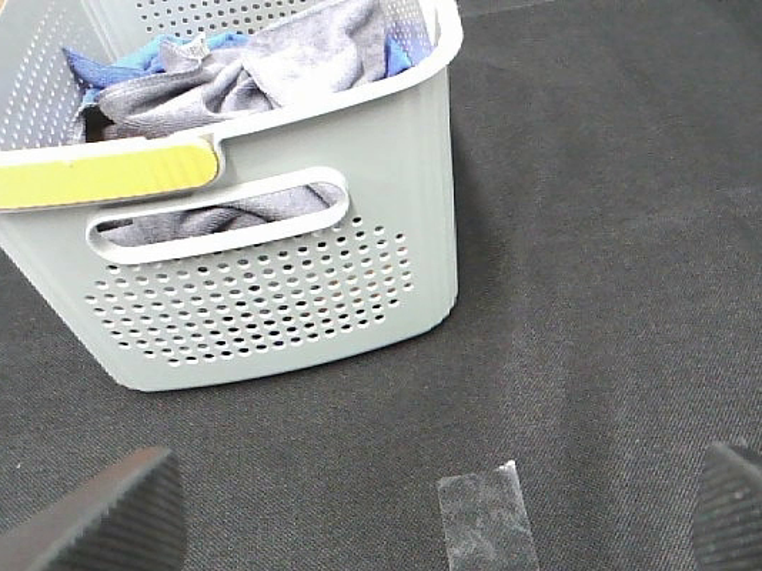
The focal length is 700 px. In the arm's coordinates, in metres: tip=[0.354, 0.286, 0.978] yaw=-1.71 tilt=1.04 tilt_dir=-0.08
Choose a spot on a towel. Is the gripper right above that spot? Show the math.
Towel: at (250, 86)
Spot straight below the gripper: below the picture
Error right in the picture ≈ -0.138 m
Error up in the picture ≈ 0.366 m
Picture right, in the arm's axes = (cos(yaw), sin(yaw)) = (cos(-1.71), sin(-1.71)) = (-0.139, -0.990)
Picture up, in the arm's axes = (-sin(yaw), cos(yaw)) = (0.990, -0.139)
Move = error right × picture right + error up × picture up = -0.138 × (-0.139, -0.990) + 0.366 × (0.990, -0.139) = (0.382, 0.086) m
Target = tip + move = (0.354, 0.286) + (0.382, 0.086) = (0.736, 0.372) m
Distance to move = √(0.382² + 0.086²) = 0.392 m
Lined up (within 0.02 m)? 0.392 ≥ 0.02, so no
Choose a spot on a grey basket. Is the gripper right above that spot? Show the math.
Grey basket: at (273, 293)
Spot straight below the gripper: below the picture
Error right in the picture ≈ -0.104 m
Error up in the picture ≈ 0.199 m
Picture right, in the arm's axes = (cos(yaw), sin(yaw)) = (cos(-1.71), sin(-1.71)) = (-0.139, -0.990)
Picture up, in the arm's axes = (-sin(yaw), cos(yaw)) = (0.990, -0.139)
Move = error right × picture right + error up × picture up = -0.104 × (-0.139, -0.990) + 0.199 × (0.990, -0.139) = (0.211, 0.075) m
Target = tip + move = (0.354, 0.286) + (0.211, 0.075) = (0.565, 0.361) m
Distance to move = √(0.211² + 0.075²) = 0.224 m
Lined up (within 0.02 m)? 0.224 ≥ 0.02, so no
